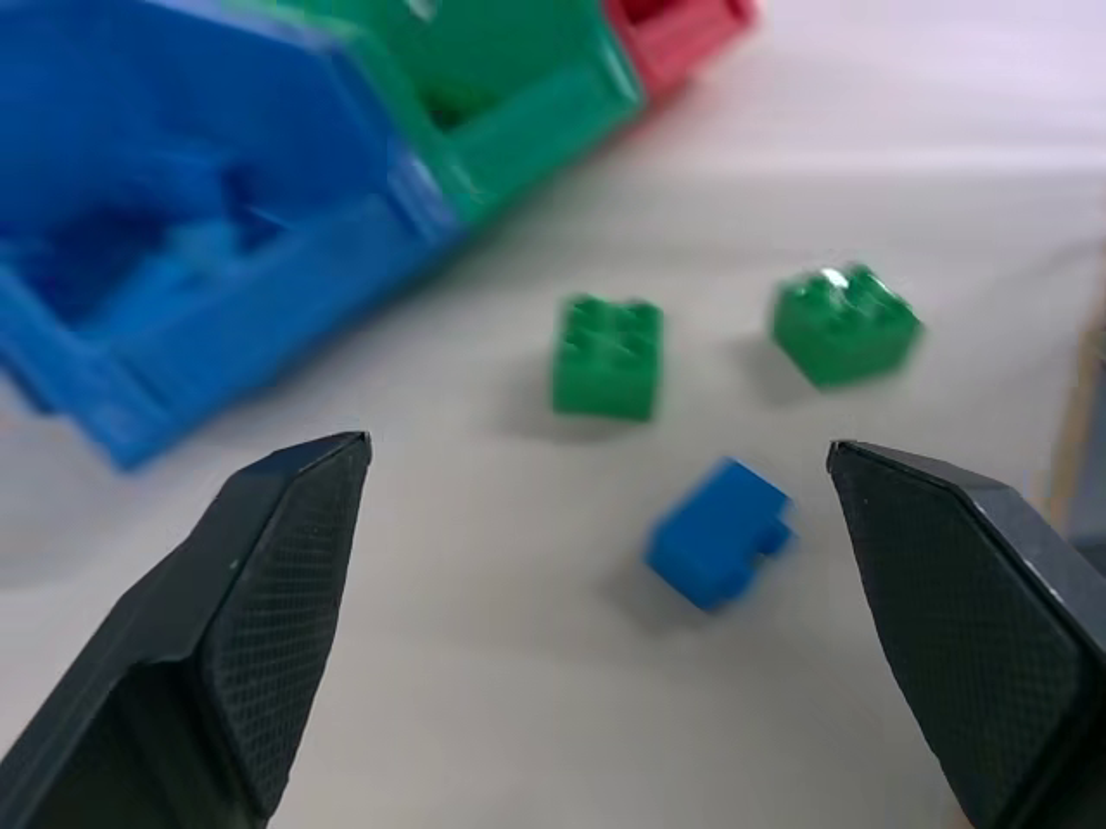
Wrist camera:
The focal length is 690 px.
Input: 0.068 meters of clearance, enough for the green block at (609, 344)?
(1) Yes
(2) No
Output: (1) Yes
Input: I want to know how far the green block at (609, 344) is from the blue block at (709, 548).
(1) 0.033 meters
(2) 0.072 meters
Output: (2) 0.072 meters
